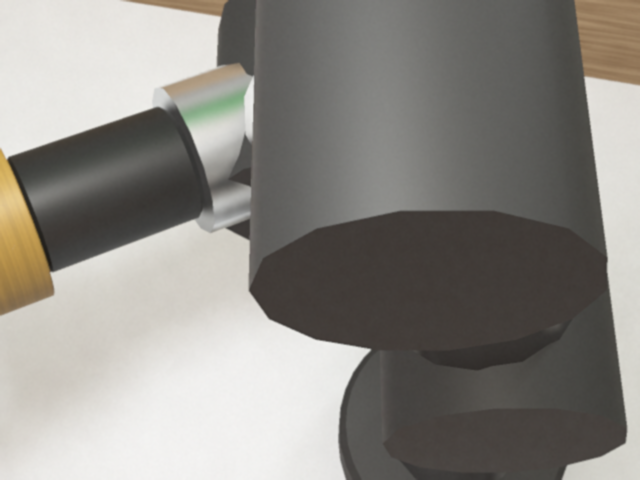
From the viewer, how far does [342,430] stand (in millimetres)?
602

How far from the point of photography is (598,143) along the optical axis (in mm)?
719

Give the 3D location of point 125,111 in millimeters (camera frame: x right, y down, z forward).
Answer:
(-129, -85, 730)

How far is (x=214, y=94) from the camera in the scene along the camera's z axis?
507 mm

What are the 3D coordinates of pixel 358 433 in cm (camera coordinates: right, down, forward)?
(2.1, 10.5, 59.9)

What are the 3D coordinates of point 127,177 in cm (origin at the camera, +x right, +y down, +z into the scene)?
(-8.6, -2.8, 49.4)

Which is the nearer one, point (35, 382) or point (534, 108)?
point (534, 108)

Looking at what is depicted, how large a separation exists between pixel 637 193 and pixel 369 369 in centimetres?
22.1

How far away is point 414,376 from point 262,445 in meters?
0.232

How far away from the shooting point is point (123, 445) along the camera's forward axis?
2.075 feet

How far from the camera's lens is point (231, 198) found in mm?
509

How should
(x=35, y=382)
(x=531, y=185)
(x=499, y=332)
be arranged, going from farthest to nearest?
(x=35, y=382)
(x=499, y=332)
(x=531, y=185)

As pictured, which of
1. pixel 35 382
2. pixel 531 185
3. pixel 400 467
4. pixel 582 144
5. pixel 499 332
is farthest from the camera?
pixel 35 382

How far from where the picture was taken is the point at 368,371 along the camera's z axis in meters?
0.615

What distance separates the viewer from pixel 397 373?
42.9 centimetres

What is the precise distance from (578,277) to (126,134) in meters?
0.268

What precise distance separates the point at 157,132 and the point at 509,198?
0.274 meters

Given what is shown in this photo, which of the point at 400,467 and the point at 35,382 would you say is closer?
the point at 400,467

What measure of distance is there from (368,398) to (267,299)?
31.5 centimetres

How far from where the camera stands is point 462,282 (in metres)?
0.294

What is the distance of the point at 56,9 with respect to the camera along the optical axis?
76.7 centimetres

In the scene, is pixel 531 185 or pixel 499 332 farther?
pixel 499 332

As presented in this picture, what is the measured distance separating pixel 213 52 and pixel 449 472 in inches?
13.57
